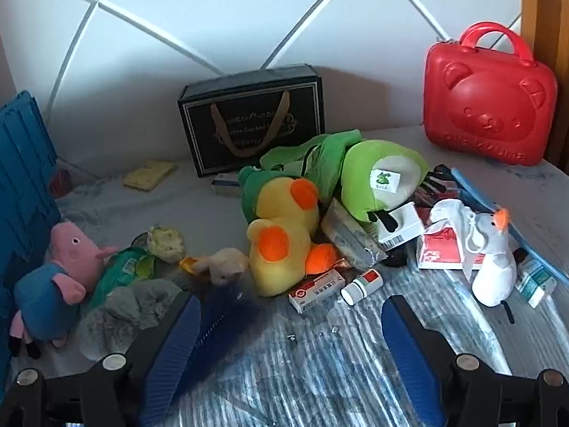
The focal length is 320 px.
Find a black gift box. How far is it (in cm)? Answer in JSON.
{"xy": [251, 125], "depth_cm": 61.1}
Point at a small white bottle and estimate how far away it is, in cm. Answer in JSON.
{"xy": [359, 286], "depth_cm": 39.1}
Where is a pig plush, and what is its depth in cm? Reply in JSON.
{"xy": [56, 279], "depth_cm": 36.4}
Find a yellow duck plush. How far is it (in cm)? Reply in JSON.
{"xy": [282, 242], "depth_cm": 38.5}
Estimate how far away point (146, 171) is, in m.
0.716
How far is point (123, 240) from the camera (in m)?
0.541
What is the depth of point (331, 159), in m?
0.457
